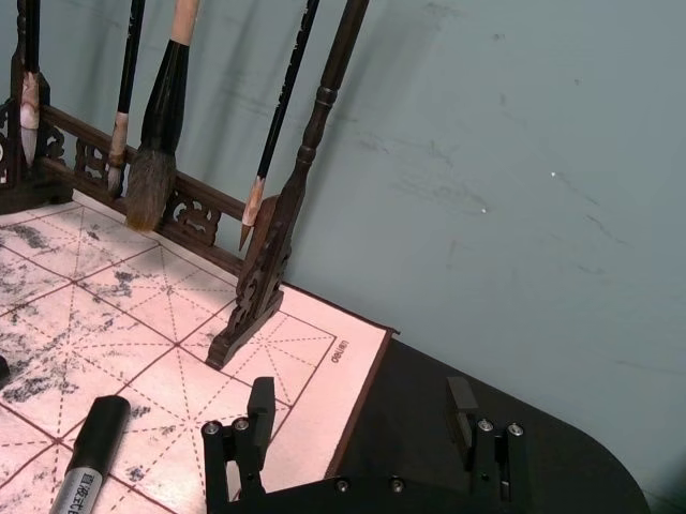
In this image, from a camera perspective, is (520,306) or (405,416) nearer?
(405,416)

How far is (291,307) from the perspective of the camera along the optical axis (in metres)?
0.411

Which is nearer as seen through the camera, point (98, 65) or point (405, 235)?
point (405, 235)

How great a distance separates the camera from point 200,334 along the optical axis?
0.338m

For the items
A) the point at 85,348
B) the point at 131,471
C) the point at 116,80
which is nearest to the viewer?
the point at 131,471

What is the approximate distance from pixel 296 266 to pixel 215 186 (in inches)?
4.66

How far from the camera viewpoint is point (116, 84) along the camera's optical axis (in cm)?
43.7

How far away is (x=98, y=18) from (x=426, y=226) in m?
0.386

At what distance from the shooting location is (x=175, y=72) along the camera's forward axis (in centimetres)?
27.8

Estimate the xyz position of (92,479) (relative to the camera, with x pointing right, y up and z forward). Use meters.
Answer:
(-0.123, -0.110, 0.207)

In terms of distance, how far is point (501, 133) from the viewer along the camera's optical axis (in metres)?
0.354

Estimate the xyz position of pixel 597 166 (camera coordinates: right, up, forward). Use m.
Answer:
(0.210, 0.074, 0.342)

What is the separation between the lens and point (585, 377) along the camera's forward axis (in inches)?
15.75

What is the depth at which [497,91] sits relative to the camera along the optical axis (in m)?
0.345

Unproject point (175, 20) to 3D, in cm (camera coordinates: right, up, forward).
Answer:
(-10.5, 15.1, 26.6)

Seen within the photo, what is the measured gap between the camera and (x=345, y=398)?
32.8 cm

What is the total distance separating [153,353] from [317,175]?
214 mm

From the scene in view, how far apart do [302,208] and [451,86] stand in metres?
0.176

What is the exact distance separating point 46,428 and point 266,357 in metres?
0.151

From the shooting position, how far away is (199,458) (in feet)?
0.819

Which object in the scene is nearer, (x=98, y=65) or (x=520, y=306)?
(x=520, y=306)

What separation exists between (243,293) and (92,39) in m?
0.334

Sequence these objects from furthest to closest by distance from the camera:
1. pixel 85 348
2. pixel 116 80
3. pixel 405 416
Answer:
pixel 116 80 > pixel 405 416 > pixel 85 348
